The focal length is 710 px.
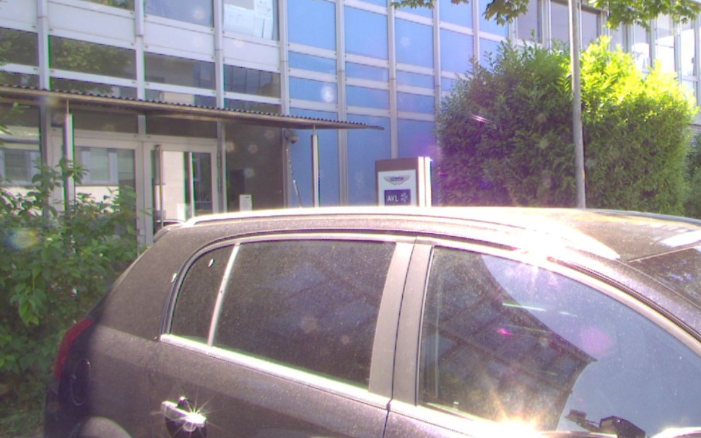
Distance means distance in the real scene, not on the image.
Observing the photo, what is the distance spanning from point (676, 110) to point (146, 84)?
8046mm

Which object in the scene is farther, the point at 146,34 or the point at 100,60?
the point at 100,60

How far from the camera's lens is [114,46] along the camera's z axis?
10.1 m

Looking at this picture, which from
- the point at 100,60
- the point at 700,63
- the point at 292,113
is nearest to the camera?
the point at 100,60

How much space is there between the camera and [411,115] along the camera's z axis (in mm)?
13770

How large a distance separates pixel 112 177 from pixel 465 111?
24.1ft

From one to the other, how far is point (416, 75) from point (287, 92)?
310 cm

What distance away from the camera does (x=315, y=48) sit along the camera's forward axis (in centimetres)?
1232

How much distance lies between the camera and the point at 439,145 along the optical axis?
14166 mm

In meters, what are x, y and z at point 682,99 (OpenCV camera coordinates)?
(5.76, -2.01, 11.51)

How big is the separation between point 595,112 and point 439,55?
15.3ft

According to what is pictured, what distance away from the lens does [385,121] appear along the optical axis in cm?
1335

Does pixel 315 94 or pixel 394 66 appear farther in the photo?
pixel 394 66

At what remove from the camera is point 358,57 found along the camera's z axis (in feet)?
42.4

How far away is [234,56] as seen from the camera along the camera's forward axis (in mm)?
11291

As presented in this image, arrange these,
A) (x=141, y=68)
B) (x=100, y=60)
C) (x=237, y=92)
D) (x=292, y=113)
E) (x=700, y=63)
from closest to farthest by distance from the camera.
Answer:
(x=141, y=68) → (x=100, y=60) → (x=292, y=113) → (x=237, y=92) → (x=700, y=63)

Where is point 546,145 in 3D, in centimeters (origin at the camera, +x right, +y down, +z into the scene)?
(291, -105, 1019)

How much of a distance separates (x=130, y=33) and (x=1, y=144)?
15.6 feet

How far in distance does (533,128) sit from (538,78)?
83 centimetres

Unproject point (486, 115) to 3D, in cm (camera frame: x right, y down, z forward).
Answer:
(221, -161, 1123)

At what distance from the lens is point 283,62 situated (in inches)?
467

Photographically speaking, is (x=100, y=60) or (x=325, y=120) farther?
(x=325, y=120)

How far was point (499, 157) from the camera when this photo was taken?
10.9m
